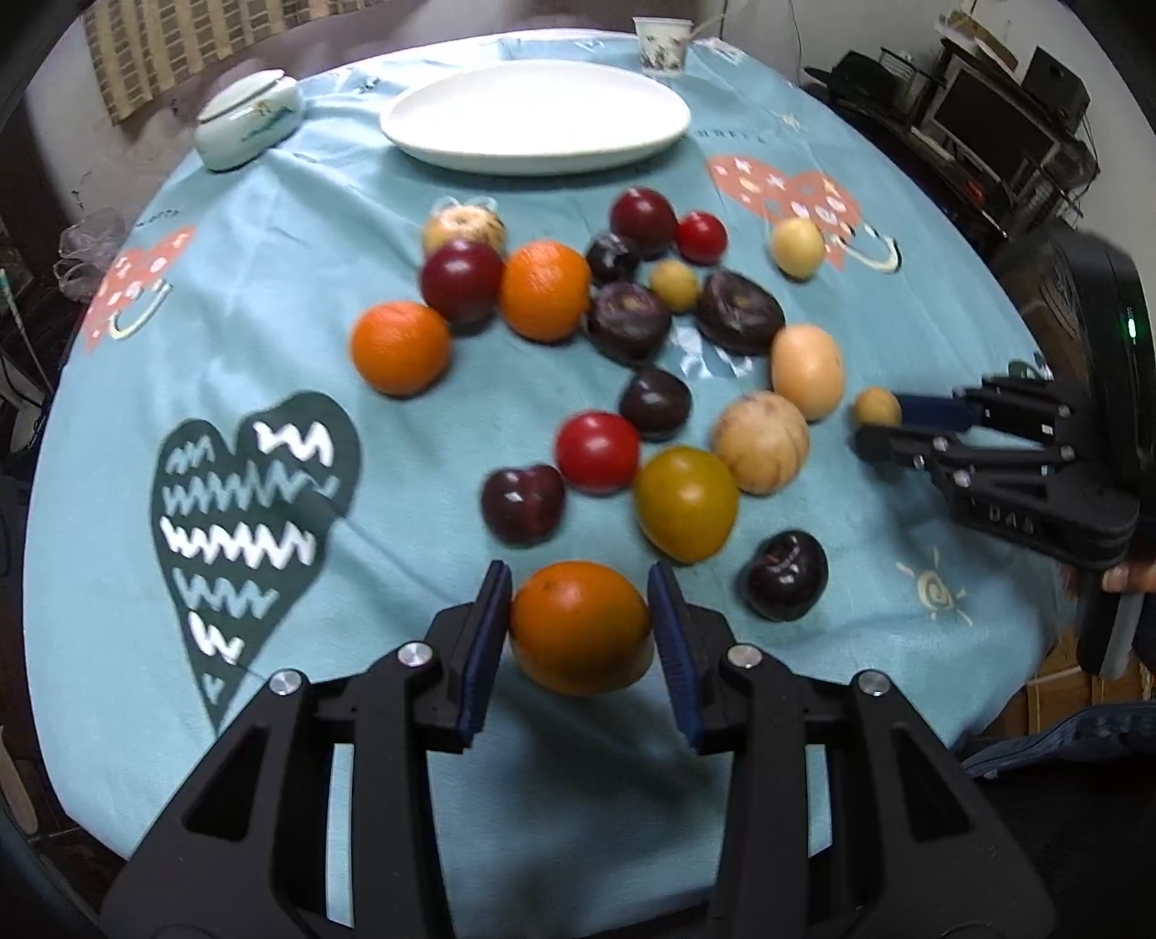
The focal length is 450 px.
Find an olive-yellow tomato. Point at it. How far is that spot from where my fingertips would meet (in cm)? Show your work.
Where the fingertips would meet: pixel (577, 573), depth ≈ 13.1 cm
Olive-yellow tomato: pixel (684, 493), depth ≈ 14.5 cm
Forward = object depth - fingertip depth = 14.5 - 13.1 = 1.4 cm
Right of the fingertips ≈ 3.6 cm
Down from the fingertips ≈ -2.3 cm
Total distance = √(forward² + right² + down²) = √(1.4² + 3.6² + (-2.3)²) = 4.5 cm
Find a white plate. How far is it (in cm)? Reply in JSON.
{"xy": [532, 115], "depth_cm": 30.4}
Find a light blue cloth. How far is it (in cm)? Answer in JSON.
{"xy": [579, 816], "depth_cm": 11.7}
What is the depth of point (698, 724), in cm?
6.6
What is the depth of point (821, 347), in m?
0.178
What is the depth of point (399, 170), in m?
0.264
